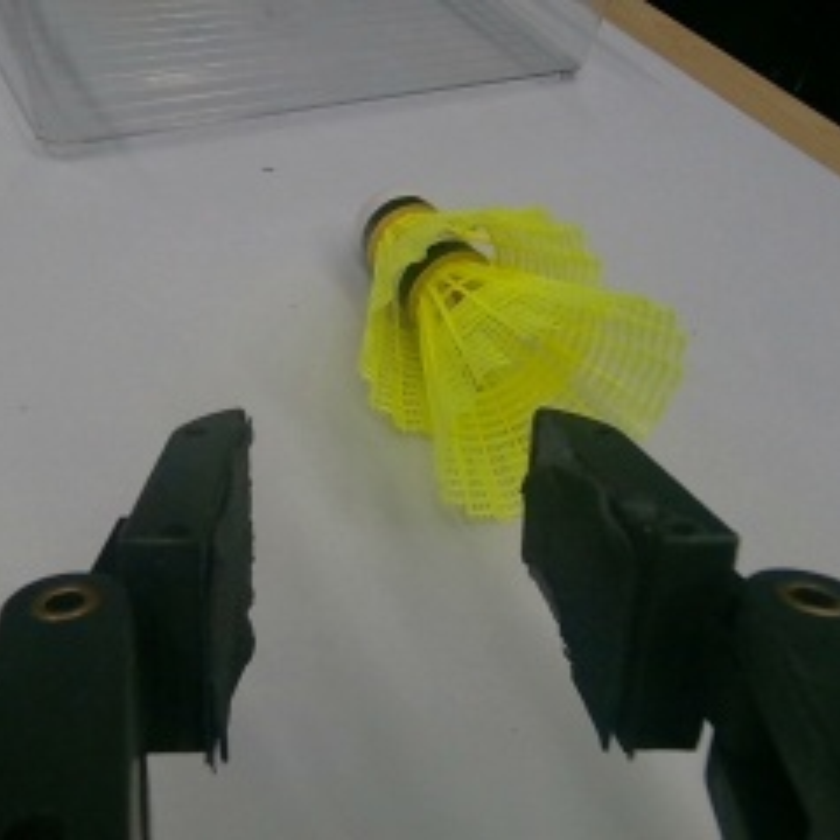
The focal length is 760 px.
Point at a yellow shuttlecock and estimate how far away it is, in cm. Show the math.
Position in the image: (495, 341)
Edges: (389, 418), (597, 258)
Apparent span = √((597 − 389)² + (418 − 258)²) = 262 px
Actual span ≈ 6.7 cm
Depth = focal length × actual span / apparent span = 760 × 6.7 / 262 = 19.4 cm
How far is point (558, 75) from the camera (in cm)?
35.4
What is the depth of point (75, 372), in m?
0.202
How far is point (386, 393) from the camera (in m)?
0.200
